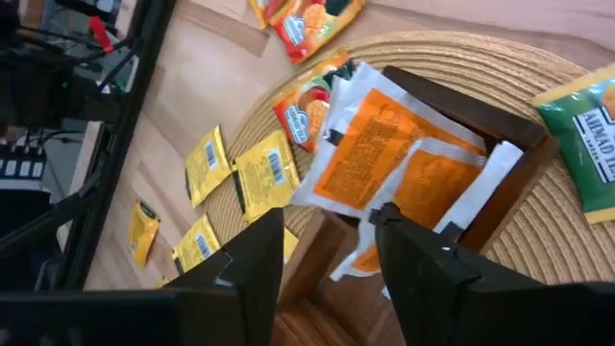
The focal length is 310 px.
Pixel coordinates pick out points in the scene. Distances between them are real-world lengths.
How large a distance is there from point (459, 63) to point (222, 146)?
226mm

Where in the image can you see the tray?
[499,187]

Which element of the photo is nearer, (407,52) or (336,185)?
(336,185)

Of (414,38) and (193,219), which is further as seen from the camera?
(193,219)

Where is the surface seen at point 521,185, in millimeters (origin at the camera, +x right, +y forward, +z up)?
(82, 118, -6)

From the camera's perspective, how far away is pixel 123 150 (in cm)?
45.8

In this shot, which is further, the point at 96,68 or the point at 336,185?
the point at 96,68

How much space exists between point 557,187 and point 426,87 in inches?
3.40

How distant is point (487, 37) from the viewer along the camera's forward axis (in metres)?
0.176

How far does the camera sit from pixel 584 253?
0.143 m

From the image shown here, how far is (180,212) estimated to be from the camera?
363mm

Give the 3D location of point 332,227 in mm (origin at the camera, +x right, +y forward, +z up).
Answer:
(17, 194, -35)

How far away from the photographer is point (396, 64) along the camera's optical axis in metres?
0.209

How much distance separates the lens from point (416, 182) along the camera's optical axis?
140 mm

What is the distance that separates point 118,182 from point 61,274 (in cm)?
23.0

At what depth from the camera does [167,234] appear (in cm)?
37.6

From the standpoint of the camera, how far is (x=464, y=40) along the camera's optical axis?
183mm

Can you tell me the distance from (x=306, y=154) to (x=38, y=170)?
1.594m
